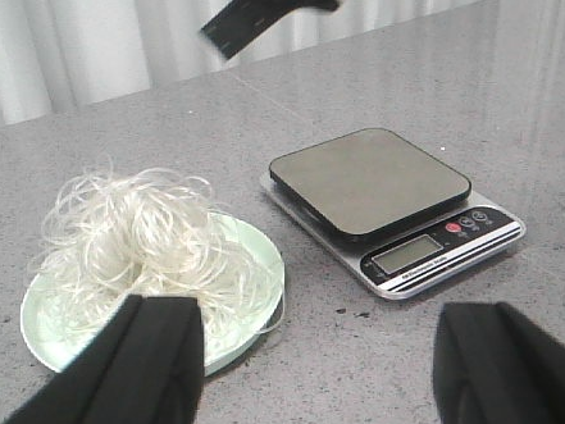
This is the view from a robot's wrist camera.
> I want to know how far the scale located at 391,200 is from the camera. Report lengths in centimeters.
50.5 centimeters
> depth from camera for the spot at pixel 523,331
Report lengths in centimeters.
9.6 centimeters
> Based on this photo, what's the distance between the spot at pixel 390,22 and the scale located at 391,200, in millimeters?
586 millimeters
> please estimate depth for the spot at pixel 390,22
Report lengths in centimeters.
100.2 centimeters
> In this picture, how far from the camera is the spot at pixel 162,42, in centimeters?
82.2 centimeters
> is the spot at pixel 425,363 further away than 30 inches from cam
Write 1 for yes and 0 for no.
0
